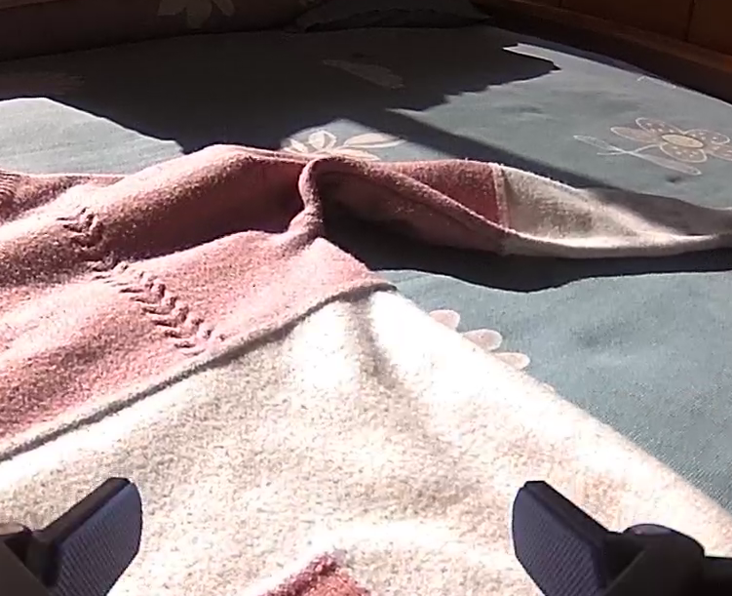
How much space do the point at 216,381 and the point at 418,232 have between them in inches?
7.27

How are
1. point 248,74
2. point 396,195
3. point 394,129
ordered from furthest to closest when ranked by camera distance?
point 248,74 > point 394,129 > point 396,195

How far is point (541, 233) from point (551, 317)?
0.279ft

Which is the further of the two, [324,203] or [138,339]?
[324,203]

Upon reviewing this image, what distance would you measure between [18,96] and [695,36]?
953 millimetres

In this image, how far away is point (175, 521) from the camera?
0.22 metres

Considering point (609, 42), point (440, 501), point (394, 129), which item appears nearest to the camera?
point (440, 501)

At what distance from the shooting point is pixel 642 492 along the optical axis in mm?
253

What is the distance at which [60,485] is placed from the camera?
222 mm

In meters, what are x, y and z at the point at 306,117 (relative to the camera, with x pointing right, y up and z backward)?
(-0.053, 0.163, -0.643)

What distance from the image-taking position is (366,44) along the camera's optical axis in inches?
39.26

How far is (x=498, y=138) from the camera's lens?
25.67 inches

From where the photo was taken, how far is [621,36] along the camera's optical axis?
3.531 ft

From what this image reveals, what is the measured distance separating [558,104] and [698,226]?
353 millimetres

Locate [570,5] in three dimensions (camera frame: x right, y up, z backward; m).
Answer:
(0.361, 0.511, -1.167)

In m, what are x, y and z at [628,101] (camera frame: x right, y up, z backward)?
(0.335, 0.250, -0.863)

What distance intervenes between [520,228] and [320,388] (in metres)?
0.21

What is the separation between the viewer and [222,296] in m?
0.35

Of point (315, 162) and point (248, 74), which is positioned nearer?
point (315, 162)

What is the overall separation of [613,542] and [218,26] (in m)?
1.06

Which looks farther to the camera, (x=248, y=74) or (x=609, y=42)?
(x=609, y=42)

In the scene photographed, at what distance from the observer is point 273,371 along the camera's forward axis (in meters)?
0.30

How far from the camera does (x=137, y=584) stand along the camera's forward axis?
196 mm
